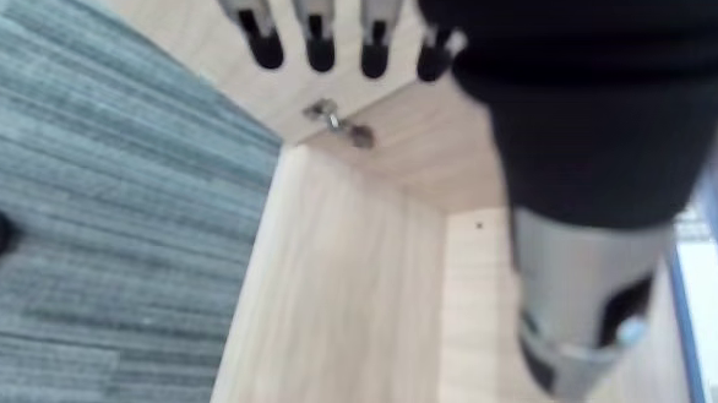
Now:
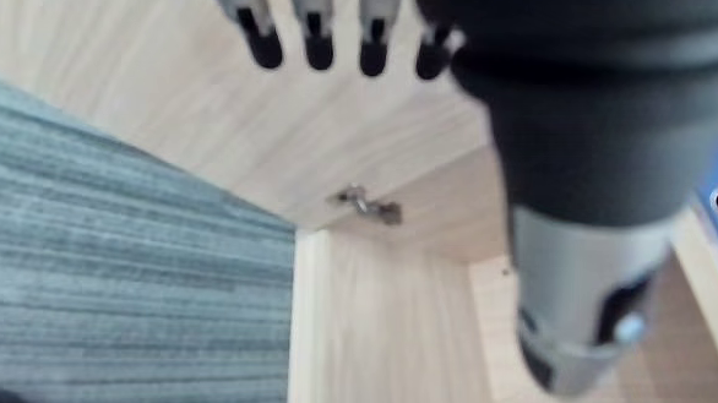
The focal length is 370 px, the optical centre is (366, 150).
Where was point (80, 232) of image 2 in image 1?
[79, 96]
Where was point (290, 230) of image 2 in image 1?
[276, 144]
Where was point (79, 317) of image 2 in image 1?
[67, 166]
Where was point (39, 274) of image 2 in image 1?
[39, 123]
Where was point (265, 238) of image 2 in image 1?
[250, 144]
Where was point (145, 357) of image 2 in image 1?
[120, 213]
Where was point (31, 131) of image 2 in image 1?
[49, 1]
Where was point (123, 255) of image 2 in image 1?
[115, 125]
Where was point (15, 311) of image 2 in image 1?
[14, 147]
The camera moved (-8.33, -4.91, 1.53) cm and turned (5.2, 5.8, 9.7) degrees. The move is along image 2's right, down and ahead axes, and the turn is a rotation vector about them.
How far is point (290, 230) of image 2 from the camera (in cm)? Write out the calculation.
In image 1: (276, 144)
Lens distortion: small
With the camera's turn undone = (276, 144) rotated by (-5.2, -5.8, -9.7) degrees = (238, 197)
Shift in x = 238 - 290 = -52 px
Pixels from centre = 238 - 366 = -128 px
Depth = (focal length * move right - pixels from centre * move ahead) / shift = (370 * (-8.33) - (-128) * 1.53) / (-52) = (-3082.1 - (-195.84)) / (-52) = -2886.26 / (-52) = 55.5 cm
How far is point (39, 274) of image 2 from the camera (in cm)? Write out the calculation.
In image 1: (39, 123)
Lens distortion: small
With the camera's turn undone = (39, 123) rotated by (-5.2, -5.8, -9.7) degrees = (-33, 220)
Shift in x = -33 - 39 = -72 px
Pixels from centre = -33 - 366 = -399 px
Depth = (focal length * move right - pixels from centre * move ahead) / shift = (370 * (-8.33) - (-399) * 1.53) / (-72) = (-3082.1 - (-610.47)) / (-72) = -2471.63 / (-72) = 34.3 cm
